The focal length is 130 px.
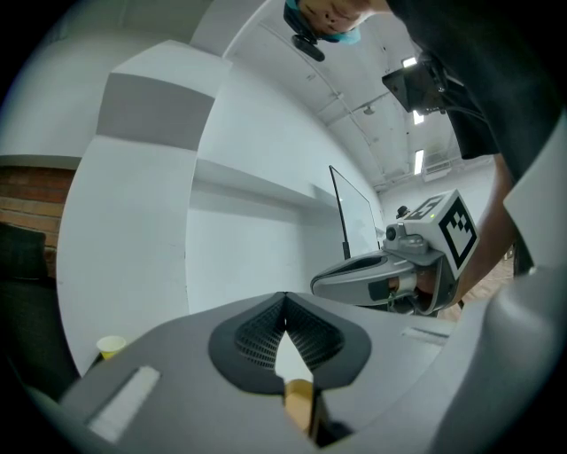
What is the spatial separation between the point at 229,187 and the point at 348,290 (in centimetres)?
74.1

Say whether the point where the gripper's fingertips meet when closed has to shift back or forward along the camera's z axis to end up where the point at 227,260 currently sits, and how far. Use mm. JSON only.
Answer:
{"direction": "forward", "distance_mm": 495}

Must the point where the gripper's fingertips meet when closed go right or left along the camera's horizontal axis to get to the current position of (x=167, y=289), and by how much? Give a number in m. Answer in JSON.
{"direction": "left", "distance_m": 0.321}

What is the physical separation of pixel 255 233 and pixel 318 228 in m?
0.656

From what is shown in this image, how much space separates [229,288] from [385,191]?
5.720 meters

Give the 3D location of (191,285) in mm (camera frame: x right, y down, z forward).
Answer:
(-381, 253, 468)

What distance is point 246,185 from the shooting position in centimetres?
70.8

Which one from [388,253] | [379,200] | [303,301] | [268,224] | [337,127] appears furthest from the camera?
[379,200]

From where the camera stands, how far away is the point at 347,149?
8.275 ft

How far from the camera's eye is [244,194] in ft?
2.477

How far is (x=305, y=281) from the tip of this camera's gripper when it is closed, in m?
0.903

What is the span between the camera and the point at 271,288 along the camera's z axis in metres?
0.729

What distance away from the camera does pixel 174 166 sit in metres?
0.359

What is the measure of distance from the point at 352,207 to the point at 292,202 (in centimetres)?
51.1

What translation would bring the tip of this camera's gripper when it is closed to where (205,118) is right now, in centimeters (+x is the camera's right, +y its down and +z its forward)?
(-28.7, -43.6, 25.3)

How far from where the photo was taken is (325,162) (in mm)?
1365

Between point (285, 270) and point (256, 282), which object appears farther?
point (285, 270)

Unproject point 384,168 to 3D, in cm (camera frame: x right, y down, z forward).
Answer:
(306.9, -170.9, 330.9)

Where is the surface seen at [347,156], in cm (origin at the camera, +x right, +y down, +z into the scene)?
(126.9, -136.0, 232.7)

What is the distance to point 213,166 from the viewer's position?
512mm

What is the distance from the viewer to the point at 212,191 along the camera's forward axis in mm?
630

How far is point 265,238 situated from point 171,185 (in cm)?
54.7

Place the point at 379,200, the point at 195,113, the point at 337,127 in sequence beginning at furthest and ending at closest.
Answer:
the point at 379,200 > the point at 337,127 > the point at 195,113

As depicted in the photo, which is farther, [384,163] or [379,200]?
[379,200]

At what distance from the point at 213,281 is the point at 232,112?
0.917m

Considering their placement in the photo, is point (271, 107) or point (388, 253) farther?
point (271, 107)

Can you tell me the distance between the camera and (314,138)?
1.363 m
